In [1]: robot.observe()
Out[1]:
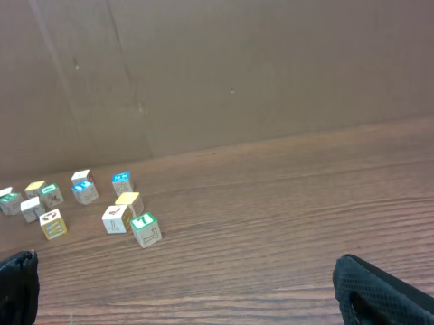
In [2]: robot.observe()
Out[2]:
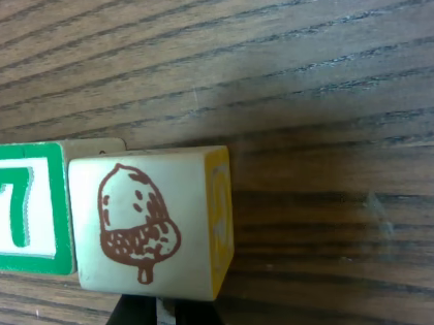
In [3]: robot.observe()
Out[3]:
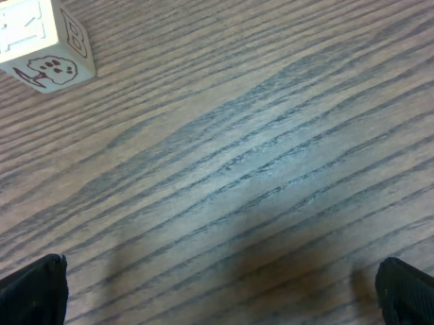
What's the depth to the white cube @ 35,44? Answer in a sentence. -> The camera is 12.9 centimeters from the white cube @ 35,44.
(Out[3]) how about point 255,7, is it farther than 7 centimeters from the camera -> yes
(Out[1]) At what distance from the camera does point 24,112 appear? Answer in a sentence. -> I'd estimate 60.5 centimeters.
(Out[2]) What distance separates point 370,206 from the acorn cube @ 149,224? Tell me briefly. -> Approximately 5.5 centimeters.
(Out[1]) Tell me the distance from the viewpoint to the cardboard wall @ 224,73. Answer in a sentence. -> The cardboard wall @ 224,73 sits about 56.8 centimeters away.
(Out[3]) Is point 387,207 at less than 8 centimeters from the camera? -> no
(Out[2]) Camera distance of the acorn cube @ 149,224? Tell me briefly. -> Depth: 6.6 centimeters.
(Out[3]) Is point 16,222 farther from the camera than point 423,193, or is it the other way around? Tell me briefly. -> Point 16,222.
